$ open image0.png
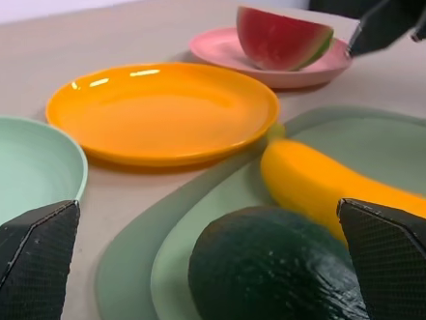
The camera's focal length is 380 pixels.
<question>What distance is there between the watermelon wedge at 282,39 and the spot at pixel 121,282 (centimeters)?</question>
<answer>~30.0 cm</answer>
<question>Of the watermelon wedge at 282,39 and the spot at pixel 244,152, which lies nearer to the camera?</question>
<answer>the spot at pixel 244,152</answer>
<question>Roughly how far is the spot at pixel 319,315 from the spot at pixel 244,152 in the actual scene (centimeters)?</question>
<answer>~16.3 cm</answer>
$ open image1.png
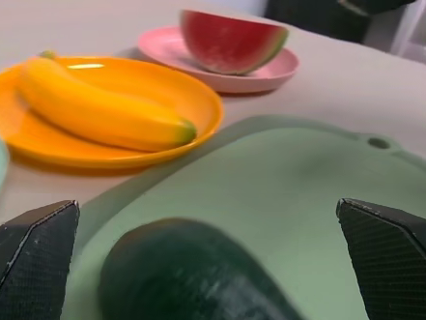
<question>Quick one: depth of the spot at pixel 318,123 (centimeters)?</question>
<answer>~34.9 cm</answer>
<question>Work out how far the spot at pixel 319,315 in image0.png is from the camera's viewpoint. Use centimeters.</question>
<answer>~10.5 cm</answer>
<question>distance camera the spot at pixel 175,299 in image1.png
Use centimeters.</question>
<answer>~10.5 cm</answer>
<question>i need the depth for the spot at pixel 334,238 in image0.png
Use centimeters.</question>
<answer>~12.5 cm</answer>
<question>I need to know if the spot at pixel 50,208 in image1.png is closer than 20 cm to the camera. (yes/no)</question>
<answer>yes</answer>
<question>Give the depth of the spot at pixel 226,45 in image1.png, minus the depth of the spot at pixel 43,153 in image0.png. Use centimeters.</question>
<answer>15.0 cm</answer>
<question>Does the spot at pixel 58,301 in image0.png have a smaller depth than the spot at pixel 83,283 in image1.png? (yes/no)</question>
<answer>yes</answer>
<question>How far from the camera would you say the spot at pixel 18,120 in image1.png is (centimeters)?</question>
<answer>~26.4 cm</answer>
